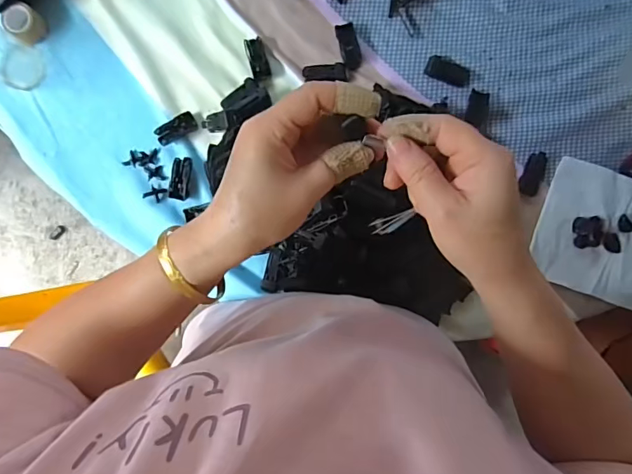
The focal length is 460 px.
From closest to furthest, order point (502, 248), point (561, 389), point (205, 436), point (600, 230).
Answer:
point (205, 436), point (502, 248), point (561, 389), point (600, 230)

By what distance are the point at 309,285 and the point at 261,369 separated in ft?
0.87

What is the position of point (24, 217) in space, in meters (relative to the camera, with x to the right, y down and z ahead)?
(-0.911, -0.061, 1.453)

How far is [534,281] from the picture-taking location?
0.849 feet

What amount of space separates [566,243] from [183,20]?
50.1 centimetres

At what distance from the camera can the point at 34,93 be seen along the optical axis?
54.0 centimetres

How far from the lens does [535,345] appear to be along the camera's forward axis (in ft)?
0.92

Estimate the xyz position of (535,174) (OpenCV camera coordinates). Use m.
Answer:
(0.244, -0.070, 0.500)

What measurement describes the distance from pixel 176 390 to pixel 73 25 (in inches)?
19.36

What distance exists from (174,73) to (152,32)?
0.179ft

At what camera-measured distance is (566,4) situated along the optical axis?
50.1cm

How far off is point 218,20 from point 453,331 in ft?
1.46

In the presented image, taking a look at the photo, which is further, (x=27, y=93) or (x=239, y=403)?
(x=27, y=93)

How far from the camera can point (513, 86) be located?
506 millimetres

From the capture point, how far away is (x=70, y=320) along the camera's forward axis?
1.006 feet

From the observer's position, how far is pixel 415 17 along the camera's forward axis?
51.2 centimetres

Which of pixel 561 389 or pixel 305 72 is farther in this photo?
pixel 305 72

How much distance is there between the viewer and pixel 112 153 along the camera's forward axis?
53.3 cm

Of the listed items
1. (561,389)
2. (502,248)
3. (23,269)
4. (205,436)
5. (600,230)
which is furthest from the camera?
(23,269)

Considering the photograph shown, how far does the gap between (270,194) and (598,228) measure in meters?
0.41

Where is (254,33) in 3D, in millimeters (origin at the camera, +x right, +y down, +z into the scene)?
(-69, -230, 518)

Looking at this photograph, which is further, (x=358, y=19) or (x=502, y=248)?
(x=358, y=19)

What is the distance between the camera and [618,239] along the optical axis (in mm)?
497
